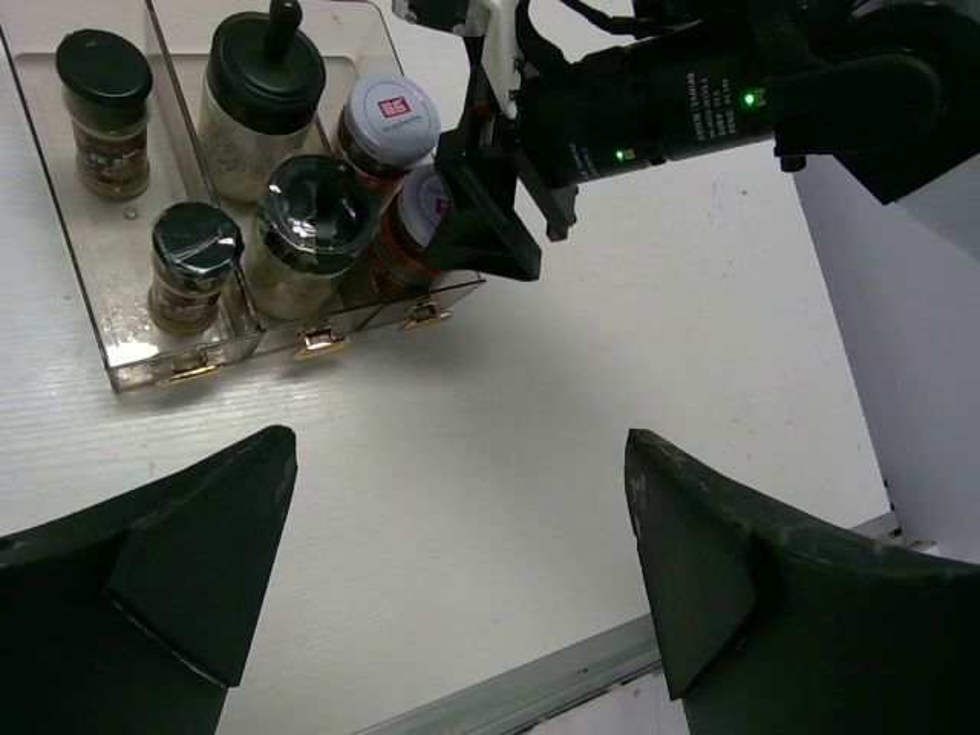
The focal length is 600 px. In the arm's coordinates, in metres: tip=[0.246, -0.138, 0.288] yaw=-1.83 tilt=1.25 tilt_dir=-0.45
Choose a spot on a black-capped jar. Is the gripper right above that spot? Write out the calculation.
Black-capped jar: pixel (107, 77)
Where the gripper would land: (252, 515)
Offset right in the picture ≈ -0.112 m
Offset up in the picture ≈ 0.196 m
Picture right, in the arm's axes = (cos(yaw), sin(yaw)) = (cos(-1.83), sin(-1.83)) = (-0.256, -0.967)
Picture up, in the arm's axes = (-sin(yaw), cos(yaw)) = (0.967, -0.256)
Move = offset right * picture right + offset up * picture up = -0.112 * (-0.256, -0.967) + 0.196 * (0.967, -0.256) = (0.218, 0.058) m
Target = tip + move = (0.246, -0.138) + (0.218, 0.058) = (0.464, -0.080) m
Distance to move = sqrt(0.218^2 + 0.058^2) = 0.226 m
Lined up (within 0.02 m)? 0.226 >= 0.02, so no
